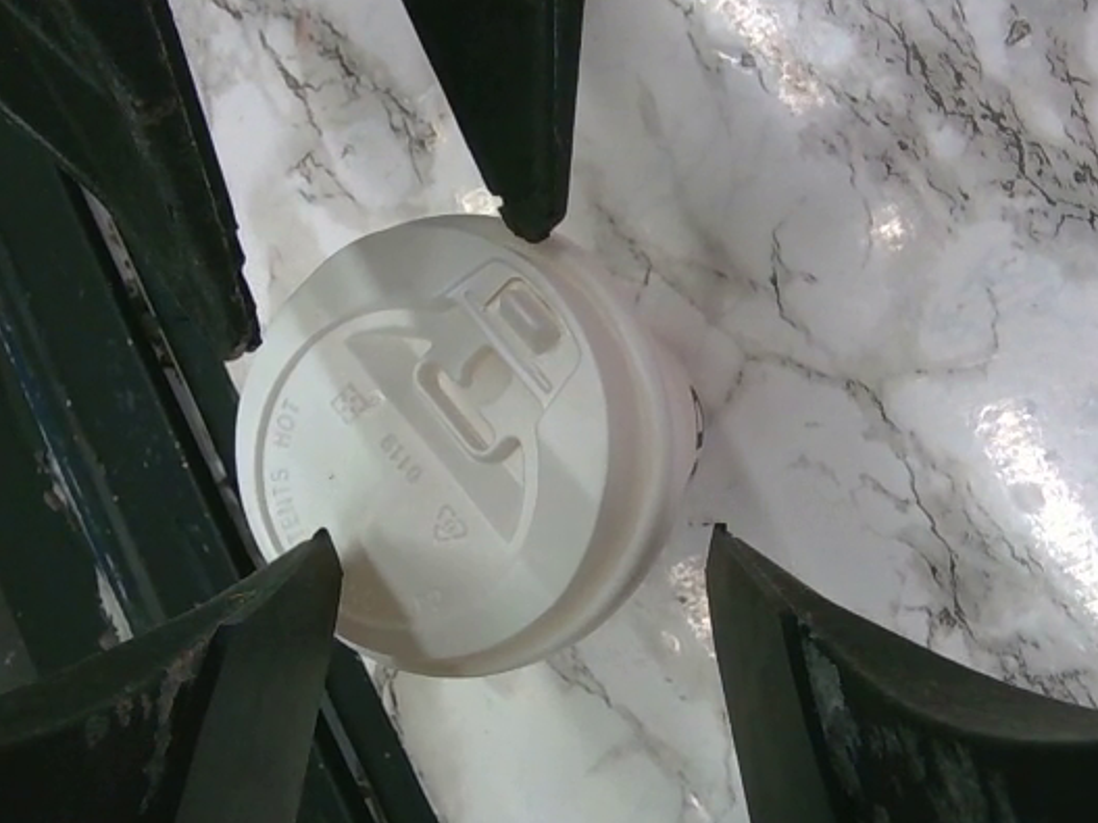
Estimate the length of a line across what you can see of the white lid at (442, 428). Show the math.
Actual span ≈ 8.2 cm
Edge pixels: (311, 278), (606, 615)
Span in pixels = sqrt((606 - 311)^2 + (615 - 278)^2) = 448 px
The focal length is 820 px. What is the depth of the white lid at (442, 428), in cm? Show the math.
Depth = focal length * actual span / span in pixels = 820 * 8.2 / 448 = 15.0 cm
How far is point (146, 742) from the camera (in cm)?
7.9
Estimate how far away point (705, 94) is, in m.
0.244
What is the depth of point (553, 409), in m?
0.137
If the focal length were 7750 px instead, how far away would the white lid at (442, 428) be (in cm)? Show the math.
Depth = focal length * actual span / span in pixels = 7750 * 8.2 / 448 = 141.9 cm
